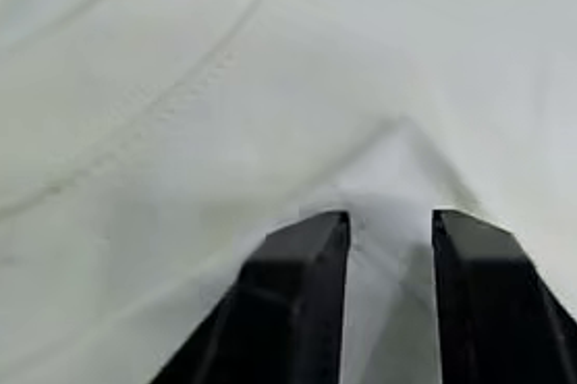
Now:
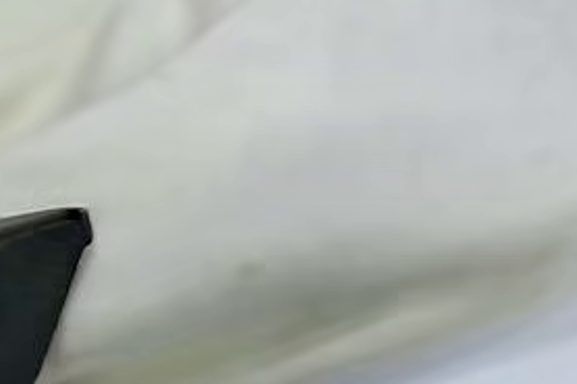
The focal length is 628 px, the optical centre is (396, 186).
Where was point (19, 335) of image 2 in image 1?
on the gripper
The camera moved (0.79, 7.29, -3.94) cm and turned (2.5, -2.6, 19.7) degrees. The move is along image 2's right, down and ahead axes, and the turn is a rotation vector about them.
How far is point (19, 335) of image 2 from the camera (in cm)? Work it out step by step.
In image 1: it moves with the camera, so can't triangulate
Depth ≈ 8.3 cm
